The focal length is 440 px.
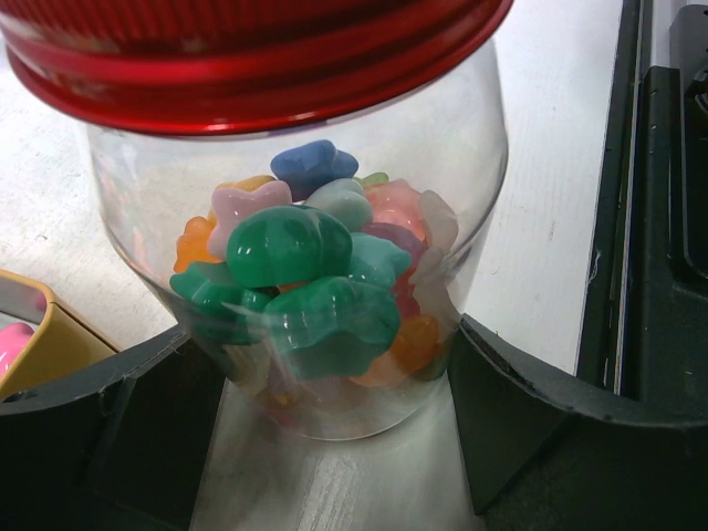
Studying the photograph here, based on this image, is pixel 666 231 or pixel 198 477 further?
pixel 666 231

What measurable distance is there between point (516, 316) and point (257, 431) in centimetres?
9.7

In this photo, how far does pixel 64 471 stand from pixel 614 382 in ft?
0.504

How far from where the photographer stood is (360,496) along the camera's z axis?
0.419 ft

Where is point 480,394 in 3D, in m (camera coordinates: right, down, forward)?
(0.031, 0.030, 0.105)

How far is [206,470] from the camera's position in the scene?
0.134 m

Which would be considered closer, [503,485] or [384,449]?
[503,485]

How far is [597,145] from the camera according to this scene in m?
0.199

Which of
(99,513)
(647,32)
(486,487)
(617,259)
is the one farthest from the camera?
(647,32)

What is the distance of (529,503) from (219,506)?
93mm

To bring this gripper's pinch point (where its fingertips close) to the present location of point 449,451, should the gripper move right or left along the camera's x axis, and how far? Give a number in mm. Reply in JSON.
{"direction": "right", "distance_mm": 35}

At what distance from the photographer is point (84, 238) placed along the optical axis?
18.9 centimetres

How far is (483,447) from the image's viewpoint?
10.2cm

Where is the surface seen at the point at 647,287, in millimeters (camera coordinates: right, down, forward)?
(110, 6, 160)

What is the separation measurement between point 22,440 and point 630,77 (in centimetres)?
28.8

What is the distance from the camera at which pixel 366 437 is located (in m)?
0.136

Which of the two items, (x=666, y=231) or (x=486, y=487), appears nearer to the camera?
(x=486, y=487)

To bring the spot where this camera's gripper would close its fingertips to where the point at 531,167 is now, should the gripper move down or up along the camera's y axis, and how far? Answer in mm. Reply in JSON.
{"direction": "up", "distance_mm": 63}

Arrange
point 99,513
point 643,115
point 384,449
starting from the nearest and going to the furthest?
point 99,513
point 384,449
point 643,115

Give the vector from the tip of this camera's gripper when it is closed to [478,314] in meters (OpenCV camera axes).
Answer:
(0.051, -0.001, 0.008)

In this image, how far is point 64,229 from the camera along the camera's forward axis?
0.633 ft

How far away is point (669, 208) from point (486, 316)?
0.316ft

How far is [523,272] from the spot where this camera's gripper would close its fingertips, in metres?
0.074

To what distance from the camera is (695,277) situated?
15.7 cm

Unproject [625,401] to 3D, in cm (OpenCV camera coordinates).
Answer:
(4.7, 2.2, 7.3)

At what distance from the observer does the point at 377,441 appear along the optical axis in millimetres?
136

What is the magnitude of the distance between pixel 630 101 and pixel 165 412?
252mm
